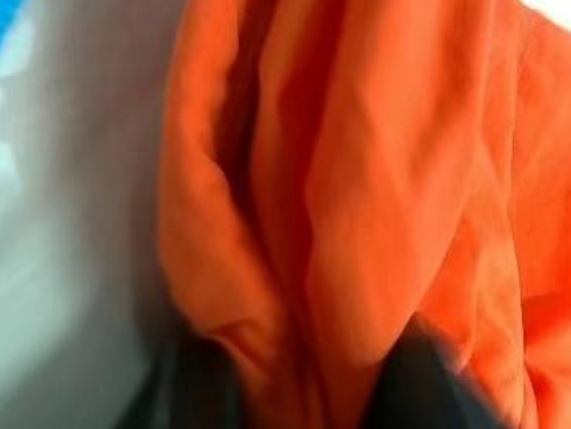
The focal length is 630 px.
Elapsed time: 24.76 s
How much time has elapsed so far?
24.76 s

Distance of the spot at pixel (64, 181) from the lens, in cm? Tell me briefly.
Approximately 8.1 centimetres.

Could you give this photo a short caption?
A blurry close-up of bright orange fabric hanging in soft folds.

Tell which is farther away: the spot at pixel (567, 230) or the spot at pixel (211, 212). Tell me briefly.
I think the spot at pixel (567, 230).

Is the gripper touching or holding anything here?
It seems to be at the orange fabric.

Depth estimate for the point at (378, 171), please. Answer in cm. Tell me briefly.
7.4 centimetres from the camera.

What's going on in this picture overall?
Bright orange fabric fills most of the view, falling in loose folds and wrinkles. A blurry pale grey area lies to the left with a bit of blue at the edge, and dark shapes show at the bottom.

